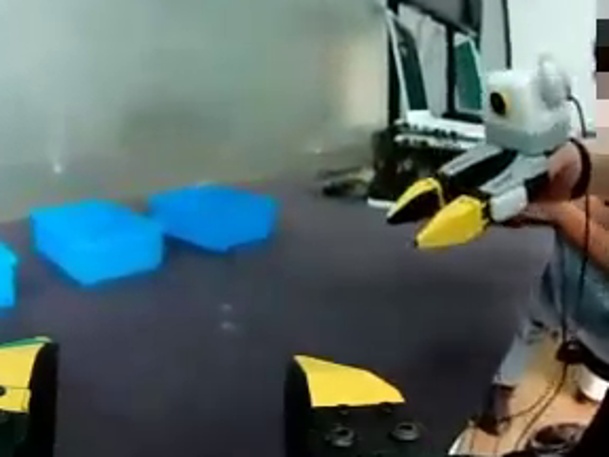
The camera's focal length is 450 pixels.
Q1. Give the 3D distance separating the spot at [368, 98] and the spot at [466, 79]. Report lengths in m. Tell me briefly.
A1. The spot at [368, 98] and the spot at [466, 79] sit about 0.359 m from each other.

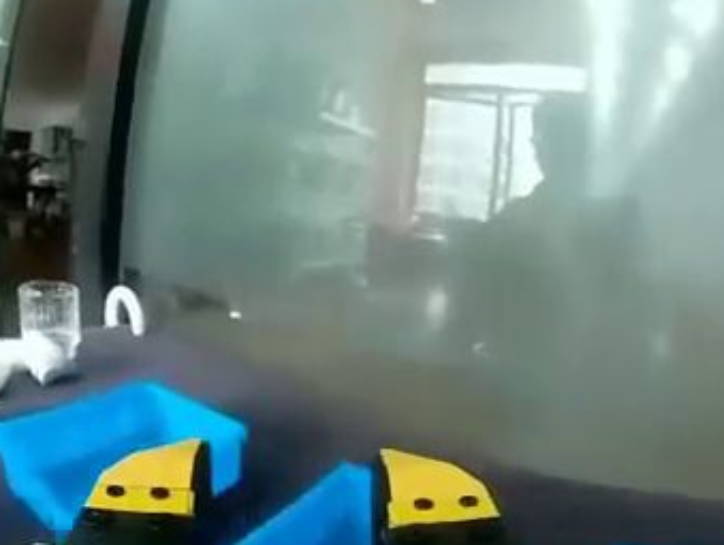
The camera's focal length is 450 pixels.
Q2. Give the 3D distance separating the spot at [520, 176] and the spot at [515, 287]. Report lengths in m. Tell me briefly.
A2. The spot at [520, 176] and the spot at [515, 287] sit about 0.103 m from each other.

